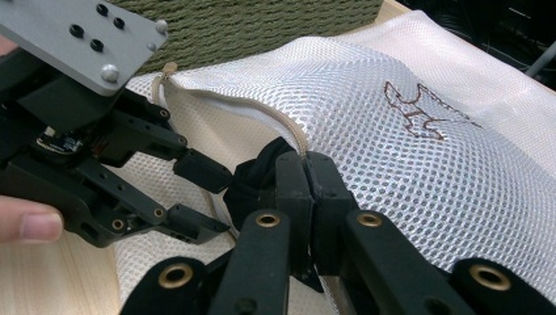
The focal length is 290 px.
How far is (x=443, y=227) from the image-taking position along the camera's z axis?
124mm

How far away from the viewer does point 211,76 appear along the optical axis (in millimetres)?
291

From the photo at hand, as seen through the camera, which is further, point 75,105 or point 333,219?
point 75,105

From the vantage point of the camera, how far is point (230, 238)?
0.21 meters

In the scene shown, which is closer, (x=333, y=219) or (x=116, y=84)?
(x=333, y=219)

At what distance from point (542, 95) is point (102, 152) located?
46.5cm

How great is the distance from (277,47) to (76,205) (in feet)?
0.88

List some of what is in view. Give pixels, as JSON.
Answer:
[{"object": "brown emblem", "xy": [421, 110]}]

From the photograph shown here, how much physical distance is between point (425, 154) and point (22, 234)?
0.20 metres

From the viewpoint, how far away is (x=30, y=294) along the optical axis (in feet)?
0.60

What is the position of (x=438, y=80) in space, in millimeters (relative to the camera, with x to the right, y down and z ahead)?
(195, -92, 342)

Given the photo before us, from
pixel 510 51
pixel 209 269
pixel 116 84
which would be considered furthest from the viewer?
pixel 510 51

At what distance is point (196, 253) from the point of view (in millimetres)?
199

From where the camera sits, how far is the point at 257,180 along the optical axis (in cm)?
18.7

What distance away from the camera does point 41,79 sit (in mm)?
112

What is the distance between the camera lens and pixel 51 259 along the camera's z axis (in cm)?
19.3

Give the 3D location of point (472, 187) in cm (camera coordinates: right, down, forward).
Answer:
(10.4, 1.6, 15.1)

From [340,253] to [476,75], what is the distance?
38.4cm
